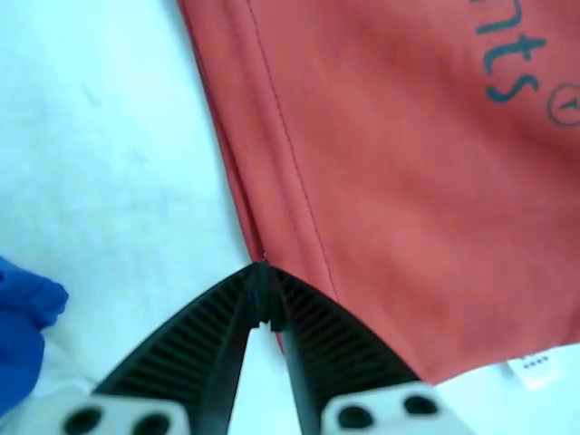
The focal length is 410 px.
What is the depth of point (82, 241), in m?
0.148
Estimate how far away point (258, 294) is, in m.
0.120
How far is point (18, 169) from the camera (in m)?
0.144
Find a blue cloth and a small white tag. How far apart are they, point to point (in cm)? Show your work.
Blue cloth: at (33, 301), depth ~ 12.8 cm
Small white tag: at (536, 371), depth ~ 14.7 cm
Gap in the image plane ~ 17.1 cm
Depth gap = 14.7 - 12.8 = 1.9 cm
Straight-line distance = sqrt(gap in the image plane**2 + depth gap**2) = sqrt(17.1**2 + 1.9**2) = 17.2 cm
